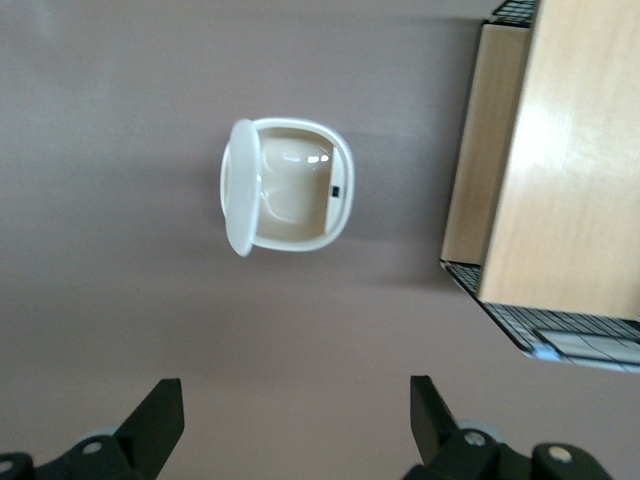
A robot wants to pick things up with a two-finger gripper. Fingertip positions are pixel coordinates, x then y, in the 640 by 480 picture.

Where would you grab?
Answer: [[214, 188], [275, 186]]

